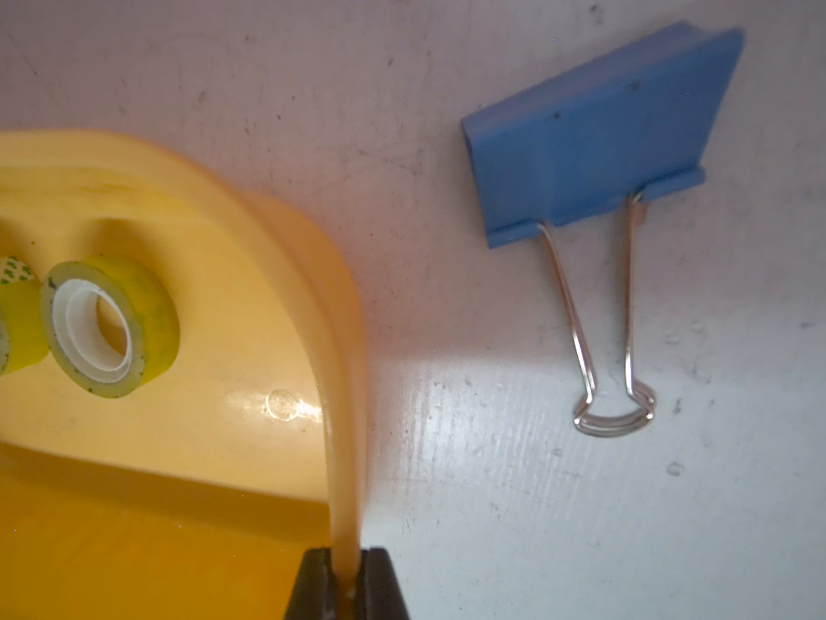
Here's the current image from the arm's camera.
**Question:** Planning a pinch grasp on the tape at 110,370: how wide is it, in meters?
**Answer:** 0.048

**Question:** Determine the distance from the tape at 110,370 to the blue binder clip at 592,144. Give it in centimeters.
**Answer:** 16.4

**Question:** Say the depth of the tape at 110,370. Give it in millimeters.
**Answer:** 145

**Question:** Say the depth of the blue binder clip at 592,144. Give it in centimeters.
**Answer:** 8.9

